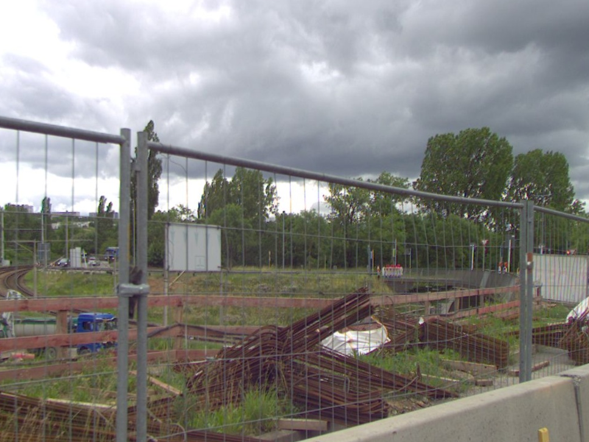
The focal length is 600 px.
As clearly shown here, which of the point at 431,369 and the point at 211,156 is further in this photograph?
the point at 431,369

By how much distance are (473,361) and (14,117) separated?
8249 mm

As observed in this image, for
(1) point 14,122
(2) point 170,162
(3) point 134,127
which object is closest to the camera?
(1) point 14,122

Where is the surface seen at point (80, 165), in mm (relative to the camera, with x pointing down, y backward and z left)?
(-206, -2269, 825)

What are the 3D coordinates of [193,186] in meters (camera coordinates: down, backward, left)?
(-0.15, -2.67, 0.45)

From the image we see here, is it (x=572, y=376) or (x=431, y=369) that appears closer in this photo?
(x=431, y=369)

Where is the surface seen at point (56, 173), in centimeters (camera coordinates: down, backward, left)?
(-17, -218, 88)

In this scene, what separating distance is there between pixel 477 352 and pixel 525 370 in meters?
0.82

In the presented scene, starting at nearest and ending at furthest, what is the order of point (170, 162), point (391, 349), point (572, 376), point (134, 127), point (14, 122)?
1. point (14, 122)
2. point (134, 127)
3. point (170, 162)
4. point (391, 349)
5. point (572, 376)

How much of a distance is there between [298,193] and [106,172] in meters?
1.08

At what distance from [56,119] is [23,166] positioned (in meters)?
0.20

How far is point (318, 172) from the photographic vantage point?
3237 mm

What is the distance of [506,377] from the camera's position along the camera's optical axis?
29.2 feet

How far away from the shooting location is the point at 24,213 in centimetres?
210

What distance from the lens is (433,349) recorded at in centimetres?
1029

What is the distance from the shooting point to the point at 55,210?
2.17 m

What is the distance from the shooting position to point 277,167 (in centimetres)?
303

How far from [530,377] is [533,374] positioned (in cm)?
32

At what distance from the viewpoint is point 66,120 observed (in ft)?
7.10

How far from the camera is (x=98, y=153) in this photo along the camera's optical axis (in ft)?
7.76

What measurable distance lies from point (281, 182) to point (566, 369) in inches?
321

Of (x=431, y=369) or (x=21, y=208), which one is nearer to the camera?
(x=21, y=208)

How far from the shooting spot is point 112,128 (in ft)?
7.58
